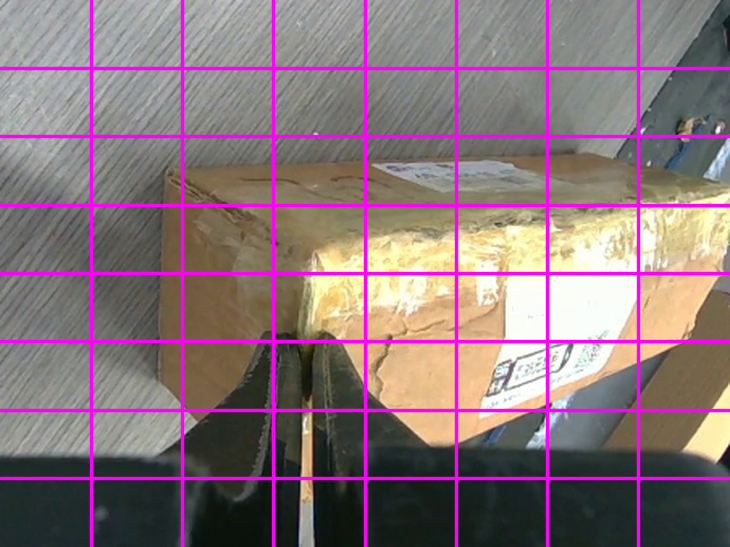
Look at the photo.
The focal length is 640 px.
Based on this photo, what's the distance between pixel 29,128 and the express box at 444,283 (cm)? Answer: 10.9 centimeters
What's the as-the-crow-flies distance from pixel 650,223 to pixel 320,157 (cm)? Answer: 11.6 centimeters
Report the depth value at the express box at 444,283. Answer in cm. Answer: 16.0 centimeters
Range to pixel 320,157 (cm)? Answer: 21.6 centimeters
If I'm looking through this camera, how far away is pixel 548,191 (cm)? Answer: 22.0 centimeters
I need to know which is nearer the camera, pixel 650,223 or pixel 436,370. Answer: pixel 436,370
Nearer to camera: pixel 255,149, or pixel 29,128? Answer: pixel 29,128
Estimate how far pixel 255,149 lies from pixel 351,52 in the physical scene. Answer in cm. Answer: 4.7 centimeters
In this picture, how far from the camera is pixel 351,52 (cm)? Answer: 20.8 centimeters
